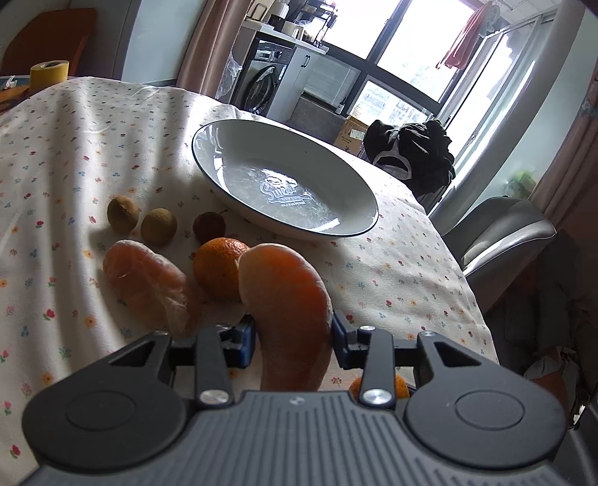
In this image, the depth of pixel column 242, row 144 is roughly 31.3cm.
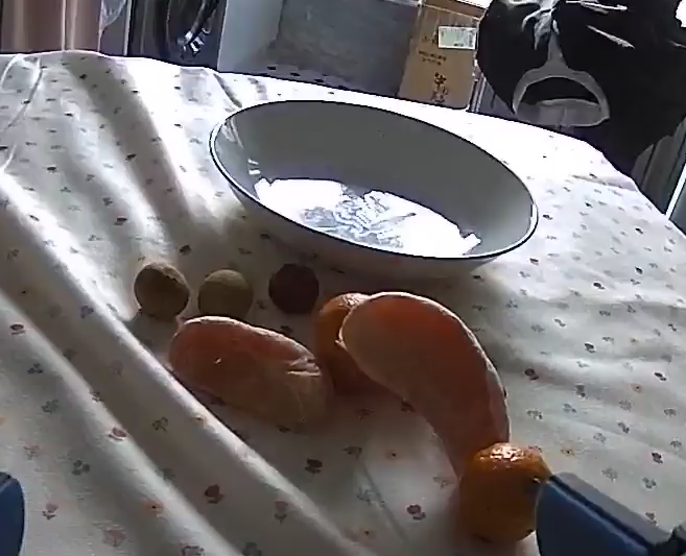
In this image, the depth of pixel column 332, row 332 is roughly 34.7cm.
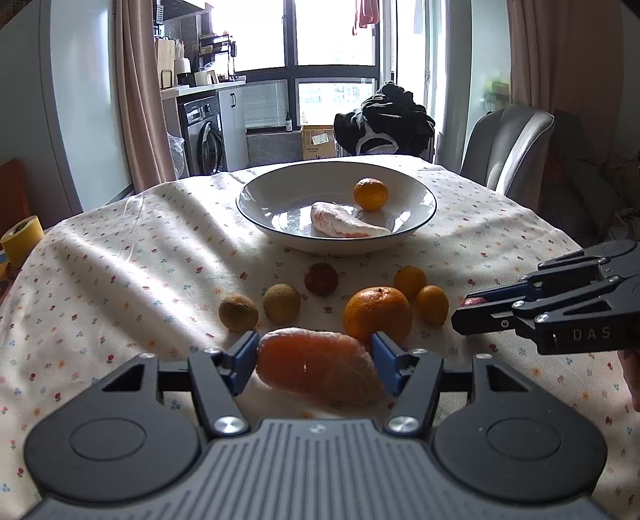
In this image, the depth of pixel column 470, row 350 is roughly 18.0cm.
